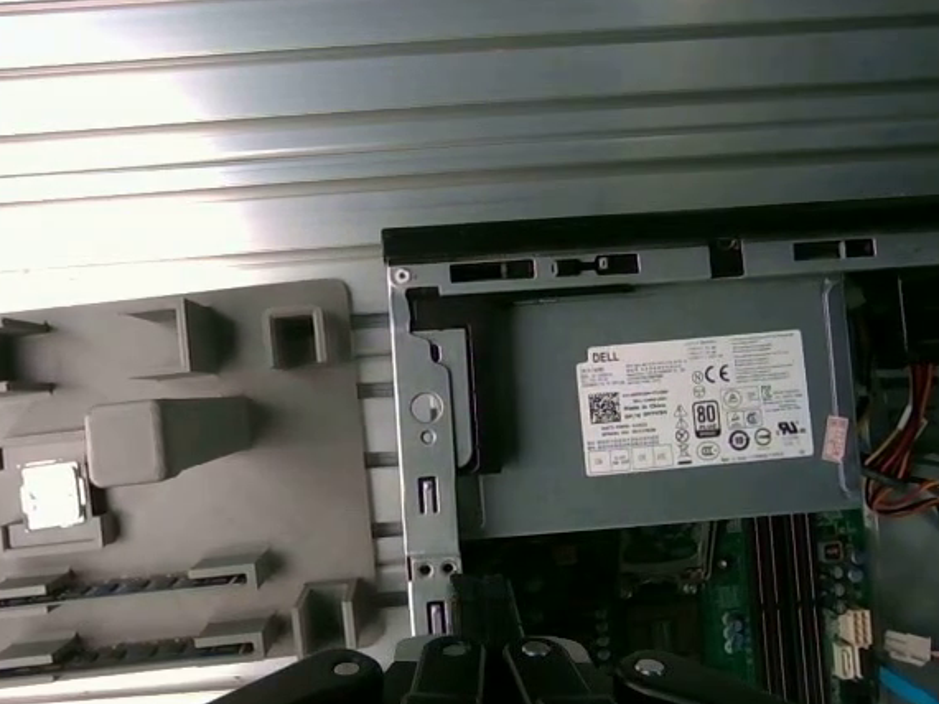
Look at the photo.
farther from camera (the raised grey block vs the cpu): the cpu
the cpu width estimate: 35 mm
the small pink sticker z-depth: 217 mm
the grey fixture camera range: 367 mm
